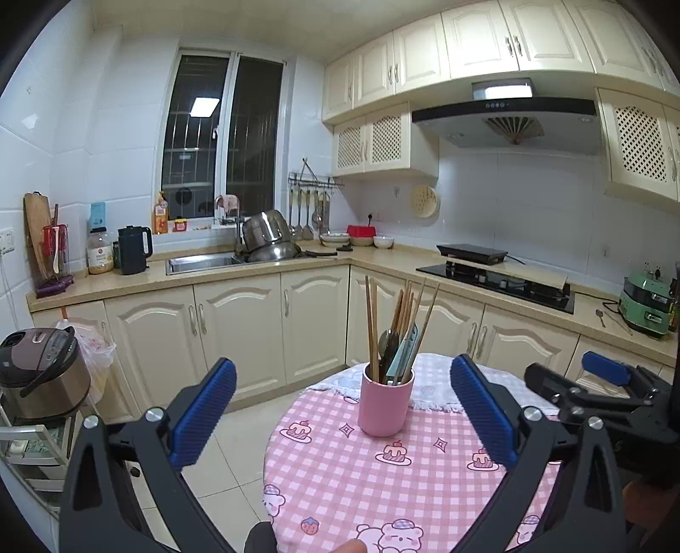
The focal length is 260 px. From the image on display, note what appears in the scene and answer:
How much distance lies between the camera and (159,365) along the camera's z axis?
939mm

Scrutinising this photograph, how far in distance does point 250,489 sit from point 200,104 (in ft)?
7.197

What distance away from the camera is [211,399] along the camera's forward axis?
8.9 centimetres

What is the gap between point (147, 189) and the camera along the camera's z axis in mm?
1155

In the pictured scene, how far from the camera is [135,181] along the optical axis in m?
1.082

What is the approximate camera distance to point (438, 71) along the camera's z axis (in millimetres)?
933

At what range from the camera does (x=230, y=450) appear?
98.0cm

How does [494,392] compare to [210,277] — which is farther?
[210,277]

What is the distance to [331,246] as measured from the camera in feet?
6.155

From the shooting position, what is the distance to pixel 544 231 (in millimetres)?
1079

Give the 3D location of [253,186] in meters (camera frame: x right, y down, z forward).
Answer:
(-0.627, -0.694, 1.687)

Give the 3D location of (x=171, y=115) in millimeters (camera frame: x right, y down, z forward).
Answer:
(-1112, -1094, 1155)

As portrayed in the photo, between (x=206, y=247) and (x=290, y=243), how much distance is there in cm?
56.8

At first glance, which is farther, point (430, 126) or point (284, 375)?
point (284, 375)

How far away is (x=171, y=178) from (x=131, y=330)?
100.5 cm

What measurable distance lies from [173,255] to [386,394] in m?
1.516

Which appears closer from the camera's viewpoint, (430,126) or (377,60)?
(430,126)
